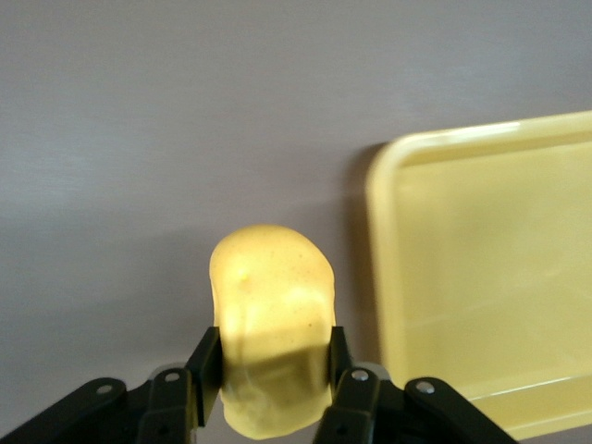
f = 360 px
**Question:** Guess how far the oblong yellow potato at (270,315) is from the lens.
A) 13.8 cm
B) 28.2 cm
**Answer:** A

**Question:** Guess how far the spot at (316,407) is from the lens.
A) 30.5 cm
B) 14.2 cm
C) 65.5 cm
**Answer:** B

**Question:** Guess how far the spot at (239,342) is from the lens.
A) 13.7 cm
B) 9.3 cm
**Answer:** A

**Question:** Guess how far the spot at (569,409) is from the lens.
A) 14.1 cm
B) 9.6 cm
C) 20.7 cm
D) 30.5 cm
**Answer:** D

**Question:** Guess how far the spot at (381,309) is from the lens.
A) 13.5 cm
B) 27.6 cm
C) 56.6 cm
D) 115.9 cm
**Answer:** B

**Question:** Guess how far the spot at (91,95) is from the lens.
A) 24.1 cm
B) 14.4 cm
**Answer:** A

